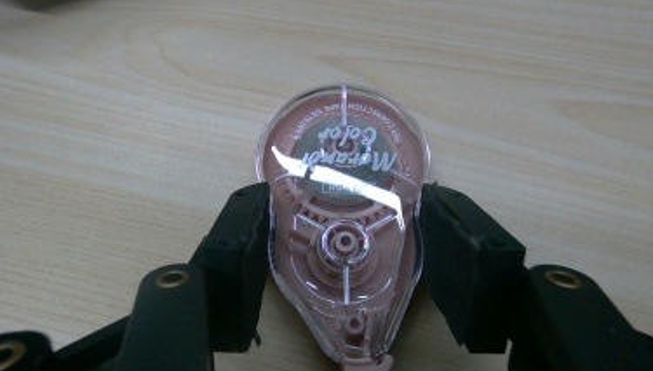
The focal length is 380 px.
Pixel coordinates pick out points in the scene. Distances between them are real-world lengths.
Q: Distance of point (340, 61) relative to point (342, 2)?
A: 34 mm
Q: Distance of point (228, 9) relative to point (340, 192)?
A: 111 mm
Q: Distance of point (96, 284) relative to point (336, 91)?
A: 89 mm
